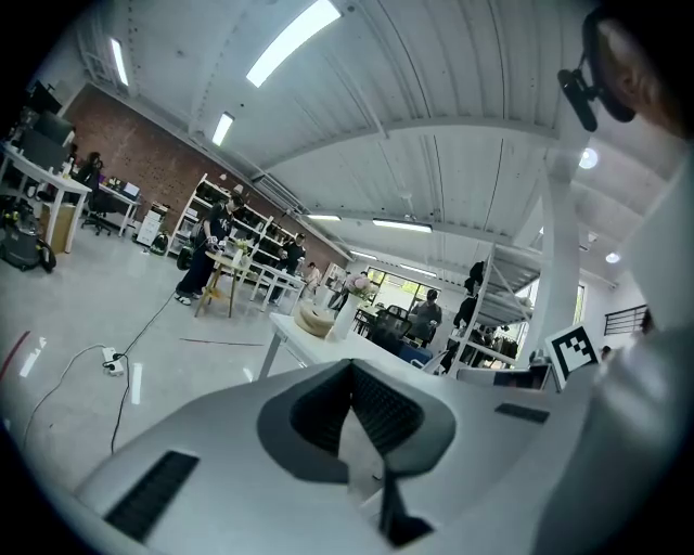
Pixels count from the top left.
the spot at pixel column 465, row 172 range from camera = 1.53 m
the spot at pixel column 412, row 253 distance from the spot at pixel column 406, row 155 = 3.14 m
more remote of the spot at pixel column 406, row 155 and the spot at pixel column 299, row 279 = the spot at pixel column 299, row 279
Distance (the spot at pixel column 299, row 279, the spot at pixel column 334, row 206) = 2.20 m
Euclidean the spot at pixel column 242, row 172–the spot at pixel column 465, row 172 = 5.06 m
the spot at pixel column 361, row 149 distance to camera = 1.95 m
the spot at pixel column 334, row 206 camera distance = 4.12 m
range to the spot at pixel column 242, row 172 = 3.58 m
